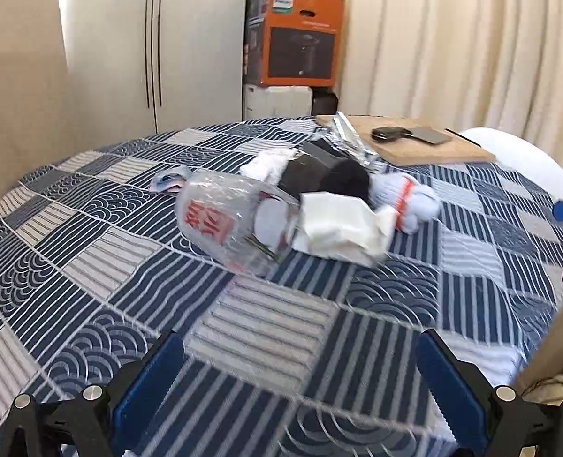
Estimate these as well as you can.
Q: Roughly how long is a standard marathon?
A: About 42 kilometres
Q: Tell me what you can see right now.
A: I see a cluster of mixed items, including a clear plastic container with red lettering and some crumpled wrappings, on a table with a blue and white patterned cloth, with my two gripper fingers in the foreground.
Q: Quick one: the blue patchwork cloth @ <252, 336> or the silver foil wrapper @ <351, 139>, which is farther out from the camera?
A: the silver foil wrapper
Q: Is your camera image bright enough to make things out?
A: Yes, the scene is brightly lit and the main objects are easy to make out, though the image is a little soft.
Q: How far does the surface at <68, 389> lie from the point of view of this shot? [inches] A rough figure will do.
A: 5 inches
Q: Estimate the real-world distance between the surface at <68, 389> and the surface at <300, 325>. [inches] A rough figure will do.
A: 6 inches
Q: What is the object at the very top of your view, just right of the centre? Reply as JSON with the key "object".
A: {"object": "orange and black box"}
